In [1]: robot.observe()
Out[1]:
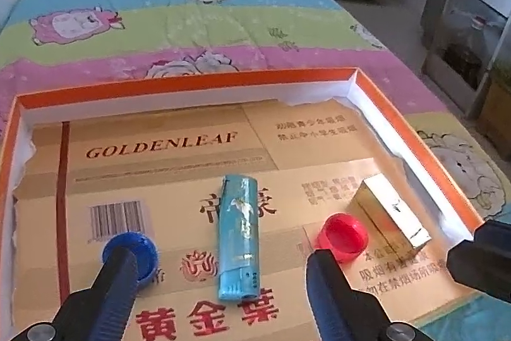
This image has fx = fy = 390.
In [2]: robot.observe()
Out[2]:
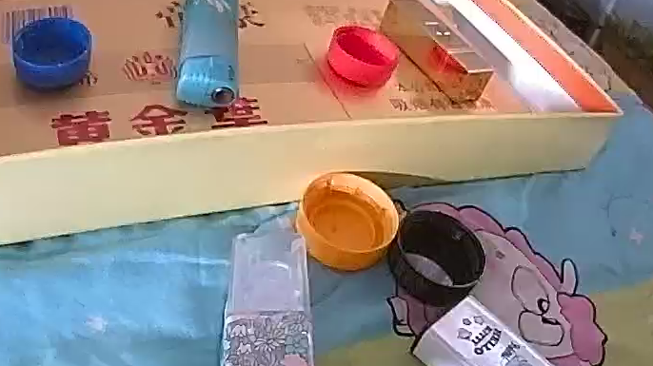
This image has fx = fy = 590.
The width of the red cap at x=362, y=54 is 3.0 centimeters.
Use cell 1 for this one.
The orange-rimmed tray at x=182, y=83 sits 30.7 centimeters from the camera.
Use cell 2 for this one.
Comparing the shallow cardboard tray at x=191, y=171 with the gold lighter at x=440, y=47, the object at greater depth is the gold lighter.
